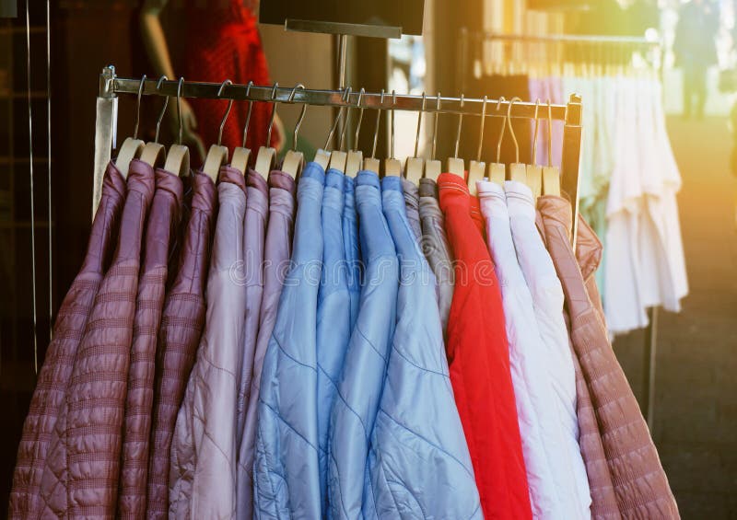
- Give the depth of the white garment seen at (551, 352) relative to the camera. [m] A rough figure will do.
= 1.9
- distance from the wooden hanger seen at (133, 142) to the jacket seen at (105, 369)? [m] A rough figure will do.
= 0.5
